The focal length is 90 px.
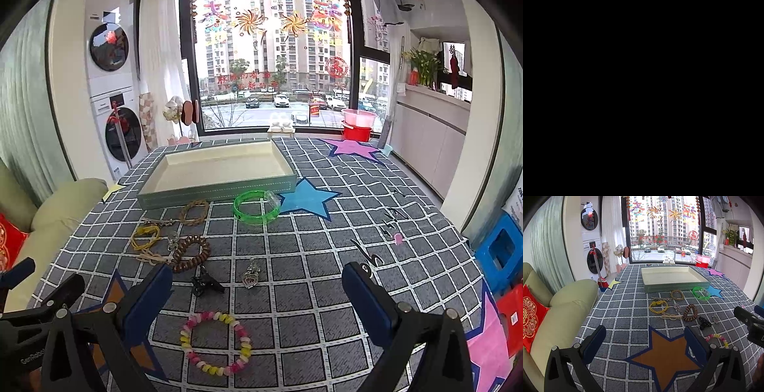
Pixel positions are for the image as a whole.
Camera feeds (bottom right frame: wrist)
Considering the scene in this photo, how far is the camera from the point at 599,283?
1.388 meters

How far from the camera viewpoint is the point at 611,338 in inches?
7.43

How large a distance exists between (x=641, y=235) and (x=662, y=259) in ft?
2.534

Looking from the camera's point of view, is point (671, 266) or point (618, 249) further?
point (618, 249)

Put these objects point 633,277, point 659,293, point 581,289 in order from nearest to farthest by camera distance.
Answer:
point 659,293 → point 633,277 → point 581,289

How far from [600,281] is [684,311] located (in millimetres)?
1395

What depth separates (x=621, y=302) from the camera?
29.6 centimetres

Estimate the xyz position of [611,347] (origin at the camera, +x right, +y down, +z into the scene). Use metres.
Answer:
(-0.071, 0.104, 0.172)

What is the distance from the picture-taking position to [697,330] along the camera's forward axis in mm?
191

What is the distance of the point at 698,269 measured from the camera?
54.1 centimetres

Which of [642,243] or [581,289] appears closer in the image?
[581,289]

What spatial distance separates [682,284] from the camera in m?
0.317

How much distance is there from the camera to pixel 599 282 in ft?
4.508

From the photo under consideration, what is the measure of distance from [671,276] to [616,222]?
6.624 feet

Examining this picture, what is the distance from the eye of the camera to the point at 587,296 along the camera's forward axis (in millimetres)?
506

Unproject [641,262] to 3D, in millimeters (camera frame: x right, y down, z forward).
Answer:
(-62, -895, 2120)

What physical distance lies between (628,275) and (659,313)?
0.308 meters

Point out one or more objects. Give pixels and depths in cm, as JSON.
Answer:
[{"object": "orange star", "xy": [666, 358], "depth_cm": 14.8}]
